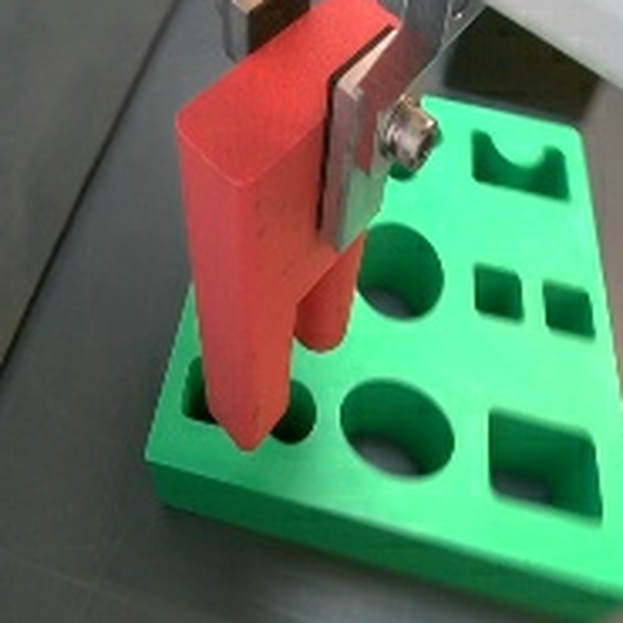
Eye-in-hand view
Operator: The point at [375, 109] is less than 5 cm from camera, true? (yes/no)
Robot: No
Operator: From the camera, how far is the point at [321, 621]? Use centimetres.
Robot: 27.0 cm from the camera.
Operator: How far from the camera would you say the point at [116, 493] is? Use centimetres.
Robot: It's 28.5 cm away.
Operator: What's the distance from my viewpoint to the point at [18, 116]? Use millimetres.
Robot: Its depth is about 329 mm.
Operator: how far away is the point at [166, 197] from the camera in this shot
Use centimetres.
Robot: The camera is 37.6 cm from the point at [166, 197].
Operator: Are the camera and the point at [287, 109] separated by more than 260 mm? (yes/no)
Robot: No
